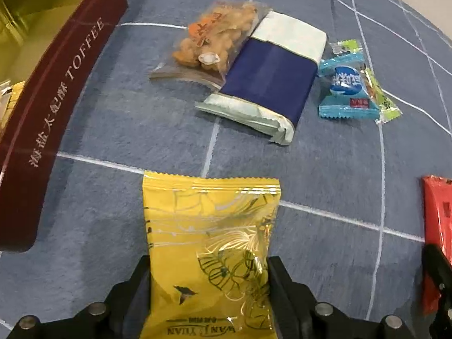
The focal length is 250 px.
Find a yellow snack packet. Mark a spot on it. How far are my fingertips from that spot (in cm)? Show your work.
Where the fingertips would meet: at (209, 258), depth ≈ 13.1 cm
Yellow snack packet: at (208, 229), depth ≈ 10.4 cm
Forward = object depth − fingertip depth = 10.4 − 13.1 = -2.7 cm
Right of the fingertips ≈ 0.0 cm
Down from the fingertips ≈ -2.0 cm
Distance = √(forward² + right² + down²) = √((-2.7)² + 0.0² + (-2.0)²) = 3.4 cm
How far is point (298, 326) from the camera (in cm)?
6.8
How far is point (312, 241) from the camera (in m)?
0.13
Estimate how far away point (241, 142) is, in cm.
14.5
